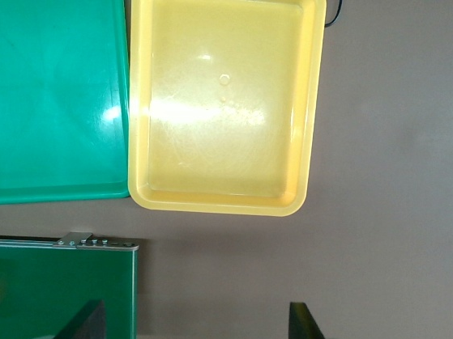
Operator: Before approaching the yellow tray at [224, 70], how far must I move horizontally and vertically to be lined up? Use a full sentence.
Robot: To aim the arm at the yellow tray at [224, 70], jog it 20 millimeters to the right and 208 millimeters up.
Operator: Which way, up or down in the wrist camera picture, should the jaws move so they point straight at the green tray at [44, 69]? Use a full sentence.
Robot: To be aimed dead at the green tray at [44, 69], I should move in my camera view up.
Operator: Tell me which way, left or right, the TCP should go for the green tray at [44, 69]. Use a full sentence.
Robot: To reach the green tray at [44, 69], the hand has to go left.
Operator: If we only count the gripper's forward direction, how far is the green tray at [44, 69] from the fingertips? Use a full sentence.
Robot: The remaining forward travel before the fingers are even with the green tray at [44, 69] is 316 millimeters.
Operator: How far ahead, along the approach direction, is the yellow tray at [224, 70] from the gripper fingers? Use a full sentence.
Robot: To be level with the yellow tray at [224, 70], the gripper must still advance 324 millimeters.
